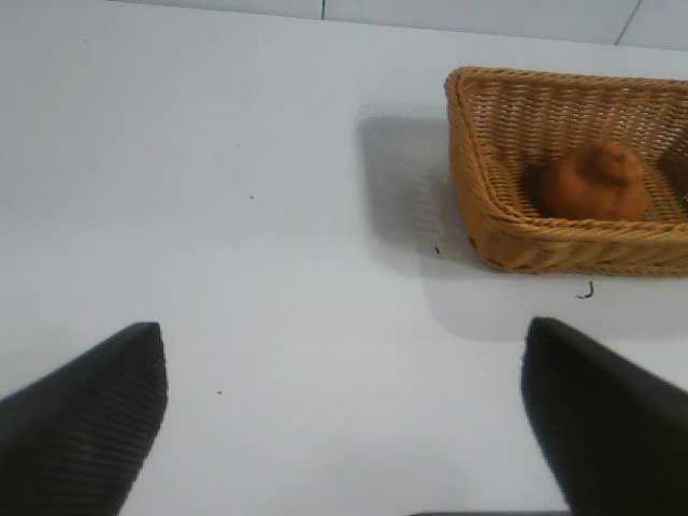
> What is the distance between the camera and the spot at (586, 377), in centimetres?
I'd say 9.6 cm.
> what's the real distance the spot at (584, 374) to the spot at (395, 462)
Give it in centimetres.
30.0 cm or so.
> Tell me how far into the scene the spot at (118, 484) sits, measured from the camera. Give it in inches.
About 3.9 in from the camera.
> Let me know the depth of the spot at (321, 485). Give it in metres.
I'd say 0.355 m.
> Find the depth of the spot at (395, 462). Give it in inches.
I'd estimate 14.5 in.
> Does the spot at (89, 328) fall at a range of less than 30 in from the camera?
Yes
